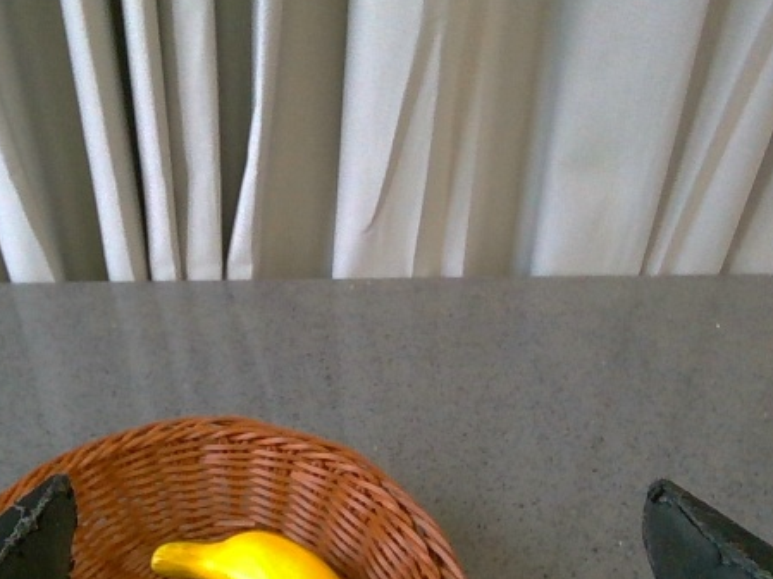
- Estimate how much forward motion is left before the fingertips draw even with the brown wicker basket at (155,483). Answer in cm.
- 20.6 cm
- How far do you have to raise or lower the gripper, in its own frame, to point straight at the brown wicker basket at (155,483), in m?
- Down 0.180 m
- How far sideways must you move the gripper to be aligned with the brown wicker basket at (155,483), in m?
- Left 0.088 m
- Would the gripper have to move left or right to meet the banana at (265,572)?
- Left
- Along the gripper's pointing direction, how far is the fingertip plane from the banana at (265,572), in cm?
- 14.1 cm
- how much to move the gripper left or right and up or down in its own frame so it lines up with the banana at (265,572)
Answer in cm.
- Left 2.5 cm and down 17.6 cm
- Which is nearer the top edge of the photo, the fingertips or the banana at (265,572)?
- The fingertips
